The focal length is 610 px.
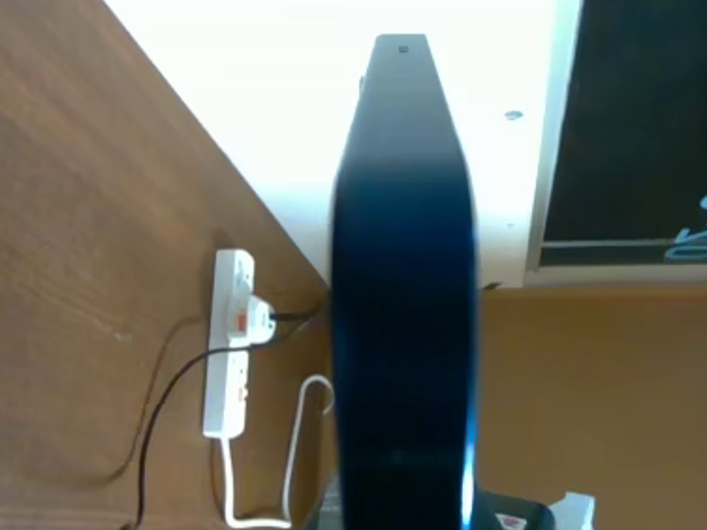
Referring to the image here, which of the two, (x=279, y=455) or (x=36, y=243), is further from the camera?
(x=279, y=455)

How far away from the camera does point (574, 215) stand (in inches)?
34.35

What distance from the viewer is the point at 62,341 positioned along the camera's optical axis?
452mm

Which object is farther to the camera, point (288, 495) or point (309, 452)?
point (309, 452)

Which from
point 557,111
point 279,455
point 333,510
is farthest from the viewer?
point 279,455

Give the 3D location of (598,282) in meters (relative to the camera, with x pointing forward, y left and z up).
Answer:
(1.051, -0.438, -0.032)

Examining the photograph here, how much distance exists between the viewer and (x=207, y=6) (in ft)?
1.65

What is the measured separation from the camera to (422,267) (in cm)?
5.3

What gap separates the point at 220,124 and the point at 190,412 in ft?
0.98

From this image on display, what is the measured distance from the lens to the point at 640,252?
988 mm

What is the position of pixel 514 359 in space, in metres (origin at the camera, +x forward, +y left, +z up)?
(1.023, -0.276, -0.162)

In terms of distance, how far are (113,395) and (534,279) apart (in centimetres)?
77.8

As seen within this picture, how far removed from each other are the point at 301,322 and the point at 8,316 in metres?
0.56

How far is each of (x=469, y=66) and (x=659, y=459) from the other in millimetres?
711

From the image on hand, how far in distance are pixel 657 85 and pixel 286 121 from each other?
0.38 m

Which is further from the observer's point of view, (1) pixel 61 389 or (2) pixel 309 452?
(2) pixel 309 452

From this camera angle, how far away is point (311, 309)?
3.251ft

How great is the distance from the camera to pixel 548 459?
3.122 ft

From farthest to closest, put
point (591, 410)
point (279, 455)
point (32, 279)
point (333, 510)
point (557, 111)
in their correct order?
1. point (591, 410)
2. point (279, 455)
3. point (557, 111)
4. point (32, 279)
5. point (333, 510)

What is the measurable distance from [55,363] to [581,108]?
0.55 meters

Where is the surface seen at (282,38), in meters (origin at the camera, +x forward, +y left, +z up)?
(0.532, 0.059, 0.195)

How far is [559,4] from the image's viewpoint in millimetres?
499

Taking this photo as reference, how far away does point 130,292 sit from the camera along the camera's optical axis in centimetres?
53.1
